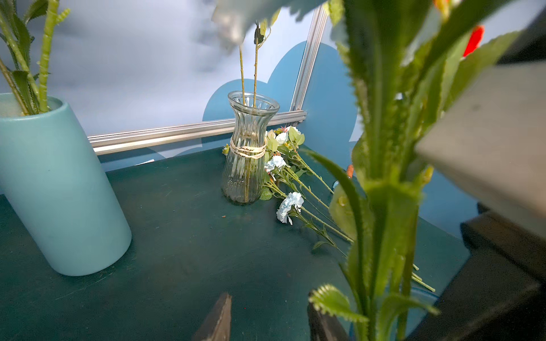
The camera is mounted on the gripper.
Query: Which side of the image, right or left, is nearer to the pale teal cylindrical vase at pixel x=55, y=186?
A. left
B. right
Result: A
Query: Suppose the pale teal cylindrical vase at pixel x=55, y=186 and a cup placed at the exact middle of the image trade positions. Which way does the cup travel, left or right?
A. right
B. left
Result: B
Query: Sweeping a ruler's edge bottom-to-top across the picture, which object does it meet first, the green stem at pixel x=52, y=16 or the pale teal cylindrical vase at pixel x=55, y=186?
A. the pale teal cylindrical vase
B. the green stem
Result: A
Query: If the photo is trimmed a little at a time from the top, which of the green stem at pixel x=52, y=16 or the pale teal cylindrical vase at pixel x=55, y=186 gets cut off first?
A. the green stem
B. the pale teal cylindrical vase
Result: A
